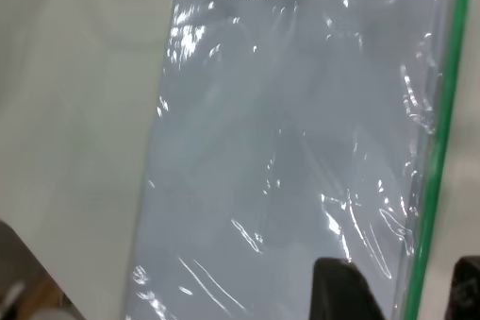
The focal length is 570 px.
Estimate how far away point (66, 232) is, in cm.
54.9
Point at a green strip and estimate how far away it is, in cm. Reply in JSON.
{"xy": [438, 146], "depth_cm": 42.1}
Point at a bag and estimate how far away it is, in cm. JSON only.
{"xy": [281, 146], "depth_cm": 46.7}
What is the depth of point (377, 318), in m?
0.10
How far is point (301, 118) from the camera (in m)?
0.46
